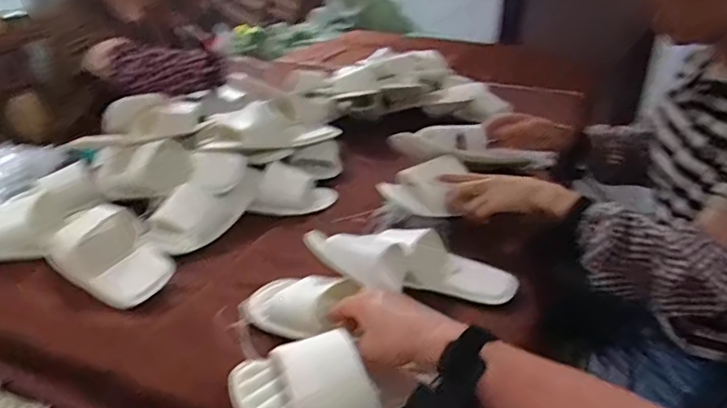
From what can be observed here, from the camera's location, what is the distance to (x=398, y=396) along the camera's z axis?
54.5 cm

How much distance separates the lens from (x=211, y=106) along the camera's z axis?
1.330 meters

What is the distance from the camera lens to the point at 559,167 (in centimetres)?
104.8

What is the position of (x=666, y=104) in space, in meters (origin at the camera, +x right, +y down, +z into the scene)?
(0.479, -0.158, 0.864)

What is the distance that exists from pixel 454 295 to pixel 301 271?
0.201 m

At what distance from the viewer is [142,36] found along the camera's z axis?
146.8 cm

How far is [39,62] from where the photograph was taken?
1.414 metres

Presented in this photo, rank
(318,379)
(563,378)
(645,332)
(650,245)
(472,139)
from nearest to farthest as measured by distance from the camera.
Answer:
(563,378)
(318,379)
(650,245)
(645,332)
(472,139)

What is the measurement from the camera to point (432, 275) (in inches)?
27.90

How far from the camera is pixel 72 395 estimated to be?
1.920 ft

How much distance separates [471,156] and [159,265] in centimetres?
51.0

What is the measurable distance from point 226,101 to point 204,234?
0.596 metres

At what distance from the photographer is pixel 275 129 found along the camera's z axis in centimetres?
97.0

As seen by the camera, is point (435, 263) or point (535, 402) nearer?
point (535, 402)

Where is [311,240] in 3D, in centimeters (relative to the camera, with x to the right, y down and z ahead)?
(-6.4, 4.5, 66.5)

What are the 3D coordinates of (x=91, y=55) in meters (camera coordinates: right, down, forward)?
(-0.567, -0.309, 1.138)

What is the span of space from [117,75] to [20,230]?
51.0cm

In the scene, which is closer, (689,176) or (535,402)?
(535,402)

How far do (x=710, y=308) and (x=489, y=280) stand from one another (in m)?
0.272

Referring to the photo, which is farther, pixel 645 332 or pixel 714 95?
pixel 645 332

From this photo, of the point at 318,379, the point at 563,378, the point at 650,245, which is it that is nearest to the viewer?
the point at 563,378

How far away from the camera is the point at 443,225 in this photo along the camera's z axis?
854 mm

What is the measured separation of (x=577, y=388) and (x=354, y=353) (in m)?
0.200
